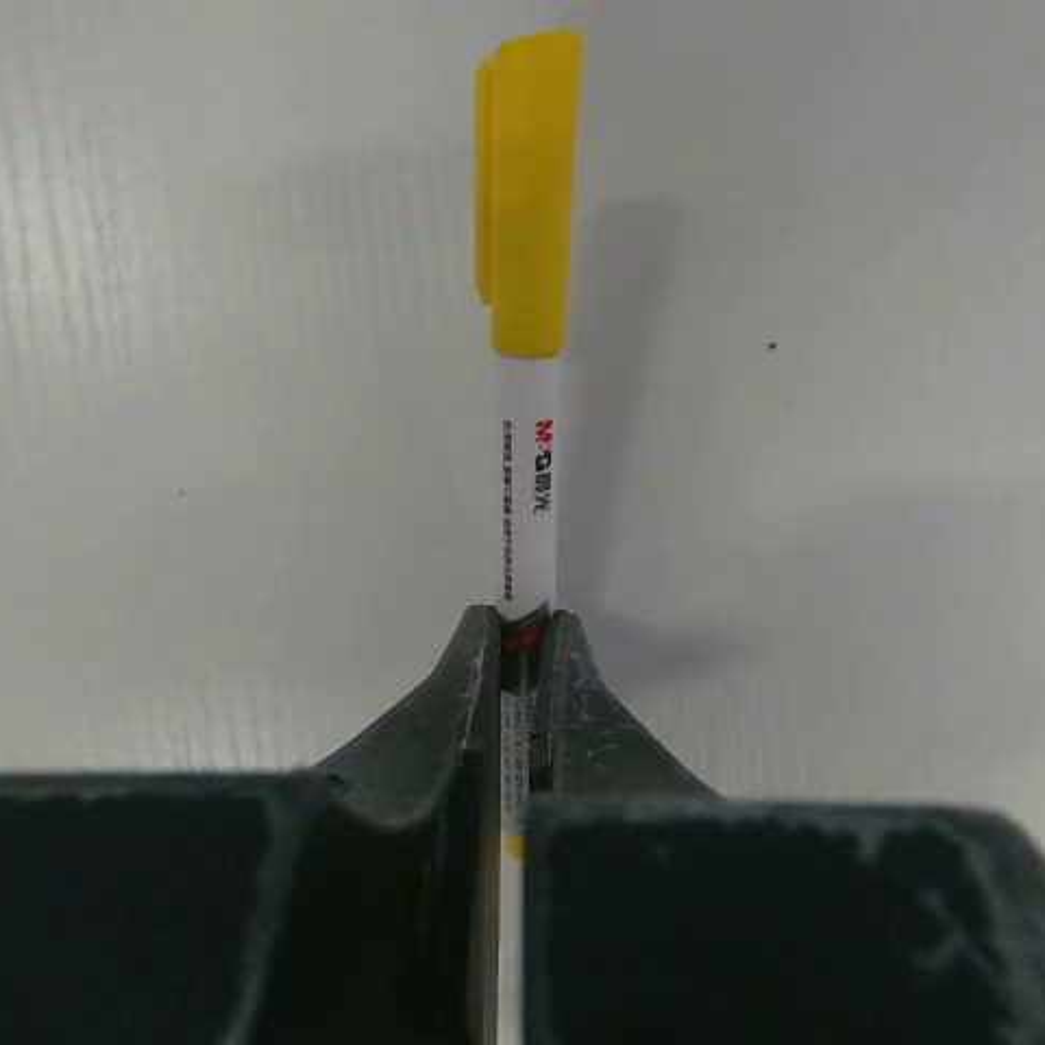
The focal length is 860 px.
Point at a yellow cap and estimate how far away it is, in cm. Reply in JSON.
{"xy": [530, 81], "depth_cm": 10.7}
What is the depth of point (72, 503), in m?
0.15
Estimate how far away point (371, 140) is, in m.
0.15
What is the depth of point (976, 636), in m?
0.18
